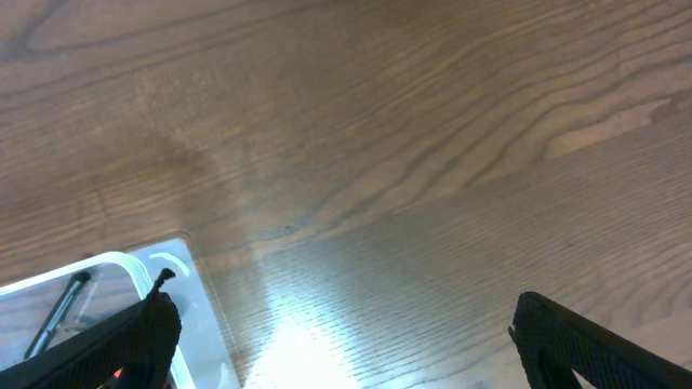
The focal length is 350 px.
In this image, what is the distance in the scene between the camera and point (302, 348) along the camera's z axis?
329 millimetres

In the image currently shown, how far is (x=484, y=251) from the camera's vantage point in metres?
0.323

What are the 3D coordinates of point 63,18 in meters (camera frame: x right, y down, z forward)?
(-0.245, -0.153, 0.304)

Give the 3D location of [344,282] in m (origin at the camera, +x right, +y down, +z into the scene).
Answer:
(0.001, 0.083, 0.325)

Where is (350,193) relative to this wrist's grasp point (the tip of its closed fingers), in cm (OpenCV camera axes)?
(0.7, -3.4, 22.3)

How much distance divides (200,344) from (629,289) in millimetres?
407

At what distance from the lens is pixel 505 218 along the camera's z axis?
0.321 m

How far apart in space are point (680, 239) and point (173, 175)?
47.1 centimetres

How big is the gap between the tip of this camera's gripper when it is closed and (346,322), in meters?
0.248

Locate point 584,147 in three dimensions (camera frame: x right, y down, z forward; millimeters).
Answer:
(220, -41, 316)

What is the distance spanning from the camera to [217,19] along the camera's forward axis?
305mm

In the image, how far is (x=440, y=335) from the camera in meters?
0.329

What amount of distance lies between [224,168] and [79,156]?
132 millimetres

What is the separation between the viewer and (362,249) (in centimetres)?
32.2

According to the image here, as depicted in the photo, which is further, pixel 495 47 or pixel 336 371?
pixel 336 371

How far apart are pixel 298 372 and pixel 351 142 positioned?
222 mm

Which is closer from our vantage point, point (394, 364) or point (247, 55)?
point (247, 55)

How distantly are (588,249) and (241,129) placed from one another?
1.107 feet

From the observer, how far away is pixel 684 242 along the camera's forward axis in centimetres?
32.3

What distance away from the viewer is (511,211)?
1.050 feet

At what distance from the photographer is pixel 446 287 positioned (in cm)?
32.5

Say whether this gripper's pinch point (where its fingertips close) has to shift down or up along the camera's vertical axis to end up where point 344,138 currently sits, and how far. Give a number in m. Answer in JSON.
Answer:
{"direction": "up", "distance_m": 0.083}

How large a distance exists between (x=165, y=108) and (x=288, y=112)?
10.9 centimetres

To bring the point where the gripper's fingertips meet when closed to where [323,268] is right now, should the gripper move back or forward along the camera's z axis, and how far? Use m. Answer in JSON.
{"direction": "forward", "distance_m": 0.229}
